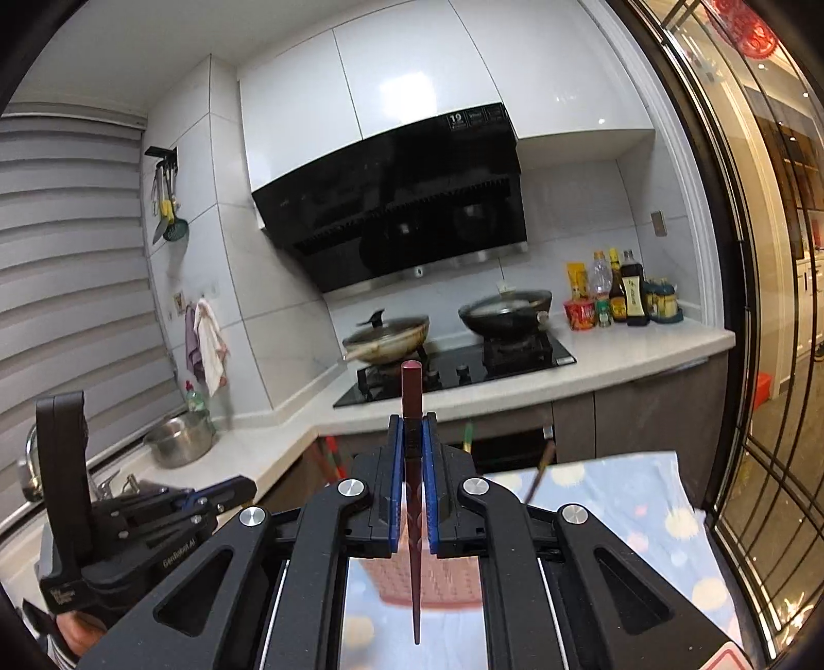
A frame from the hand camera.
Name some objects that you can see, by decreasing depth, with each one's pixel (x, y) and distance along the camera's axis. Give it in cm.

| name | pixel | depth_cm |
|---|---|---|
| clear plastic bottle | [600, 278] | 110.3 |
| black gas stove | [488, 360] | 102.7 |
| stainless steel pot | [388, 341] | 101.5 |
| dark sauce bottle | [617, 296] | 99.5 |
| clear plastic bottle | [195, 401] | 95.7 |
| black range hood | [413, 200] | 93.5 |
| black wok | [514, 315] | 90.1 |
| white towel | [213, 350] | 88.9 |
| dark sauce bottle | [632, 271] | 88.5 |
| stainless steel pot | [179, 441] | 75.3 |

